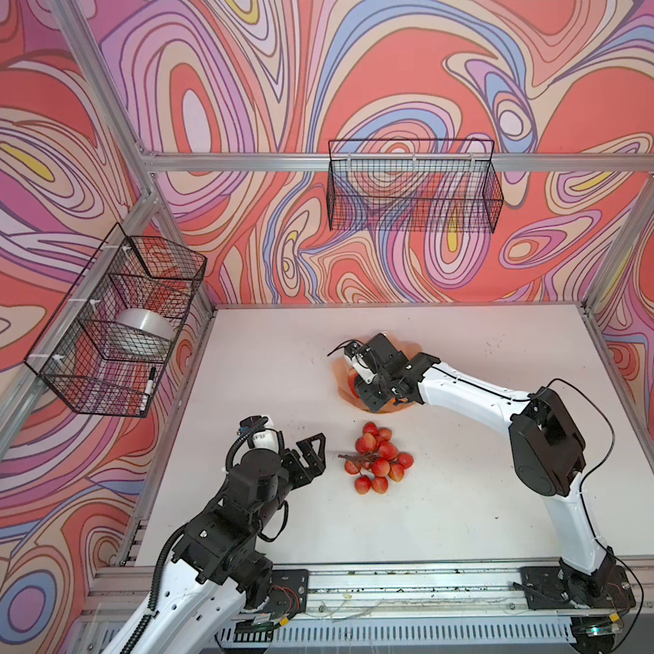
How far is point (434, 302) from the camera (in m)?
1.277
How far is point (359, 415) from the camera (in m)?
0.934
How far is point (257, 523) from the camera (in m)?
0.588
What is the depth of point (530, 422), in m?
0.531
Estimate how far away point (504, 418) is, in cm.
55.2
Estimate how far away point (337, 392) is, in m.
0.979
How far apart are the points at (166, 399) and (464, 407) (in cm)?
81.6
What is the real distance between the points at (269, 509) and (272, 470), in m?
0.114
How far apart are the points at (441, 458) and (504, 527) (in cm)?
19.0
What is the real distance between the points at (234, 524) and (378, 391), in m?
0.353
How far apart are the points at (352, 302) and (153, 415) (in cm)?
63.0
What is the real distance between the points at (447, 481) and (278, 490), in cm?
40.7
